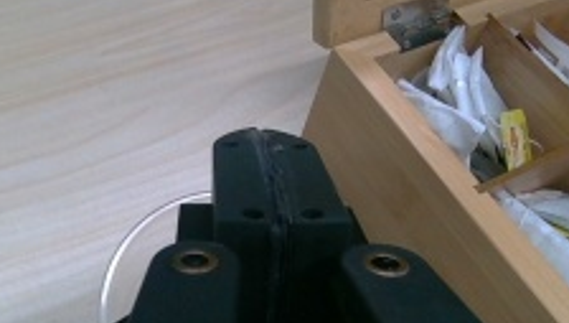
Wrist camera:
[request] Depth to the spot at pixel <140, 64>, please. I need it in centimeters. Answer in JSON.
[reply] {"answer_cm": 30.9}
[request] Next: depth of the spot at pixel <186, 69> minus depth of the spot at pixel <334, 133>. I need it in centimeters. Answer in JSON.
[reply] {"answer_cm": 5.7}
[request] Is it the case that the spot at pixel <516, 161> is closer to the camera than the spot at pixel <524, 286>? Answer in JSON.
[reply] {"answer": false}
